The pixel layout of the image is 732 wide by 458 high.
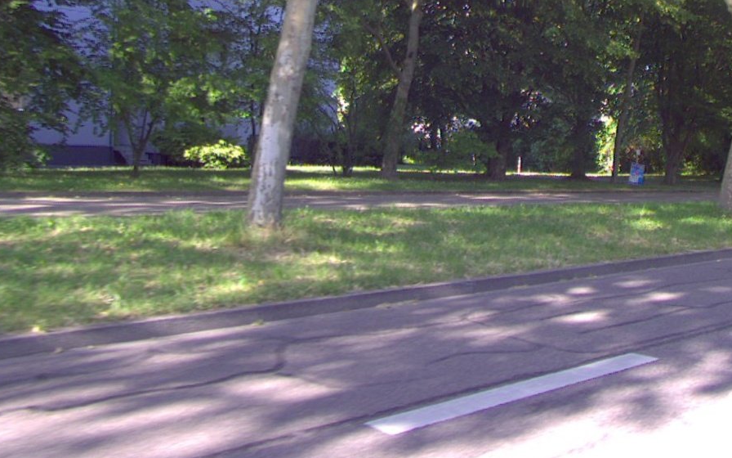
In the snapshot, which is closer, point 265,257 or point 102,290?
point 102,290

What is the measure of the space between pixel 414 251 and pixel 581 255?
102 inches

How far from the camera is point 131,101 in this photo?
59.8ft

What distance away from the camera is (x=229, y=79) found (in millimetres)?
19005

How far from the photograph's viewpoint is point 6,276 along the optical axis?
8117 millimetres

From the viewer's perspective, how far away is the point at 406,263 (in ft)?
32.0

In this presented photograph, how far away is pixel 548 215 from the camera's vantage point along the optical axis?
15349 millimetres

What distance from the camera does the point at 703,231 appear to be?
14.8 m

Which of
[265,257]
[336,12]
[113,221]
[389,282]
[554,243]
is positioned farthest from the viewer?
[336,12]

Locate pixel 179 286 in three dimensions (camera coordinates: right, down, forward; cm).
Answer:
(-181, 53, 794)

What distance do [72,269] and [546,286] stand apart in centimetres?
543

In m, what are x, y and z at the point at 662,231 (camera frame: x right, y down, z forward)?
(5.23, 0.03, 14.29)

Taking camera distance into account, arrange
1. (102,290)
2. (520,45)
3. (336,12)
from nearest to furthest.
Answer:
1. (102,290)
2. (336,12)
3. (520,45)

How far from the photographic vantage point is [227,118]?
1978cm

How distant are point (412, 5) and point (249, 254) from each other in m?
16.7

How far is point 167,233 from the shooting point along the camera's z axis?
10440 millimetres

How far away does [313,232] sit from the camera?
36.0ft

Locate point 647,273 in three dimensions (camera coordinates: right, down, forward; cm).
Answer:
(387, 58, 1122)

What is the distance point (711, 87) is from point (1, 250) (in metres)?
33.0

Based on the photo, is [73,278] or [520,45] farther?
[520,45]

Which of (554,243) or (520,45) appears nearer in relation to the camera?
(554,243)

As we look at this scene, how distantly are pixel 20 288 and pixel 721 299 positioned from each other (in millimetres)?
7314

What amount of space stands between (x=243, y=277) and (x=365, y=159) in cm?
3250
